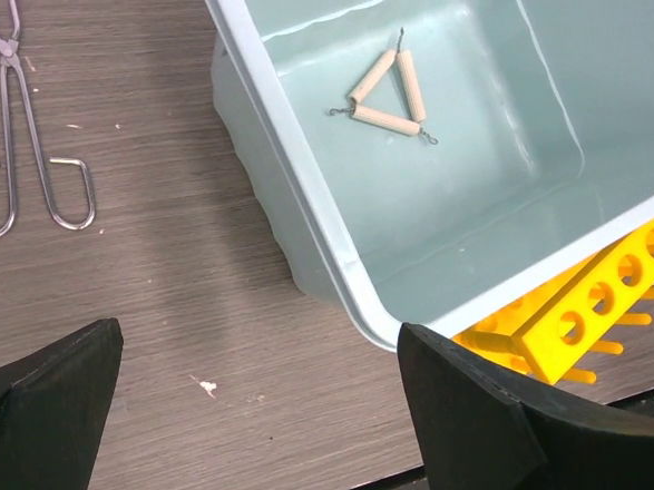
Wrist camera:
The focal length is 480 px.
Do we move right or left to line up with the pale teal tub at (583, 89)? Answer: Right
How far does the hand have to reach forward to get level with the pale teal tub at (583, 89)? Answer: 247 millimetres
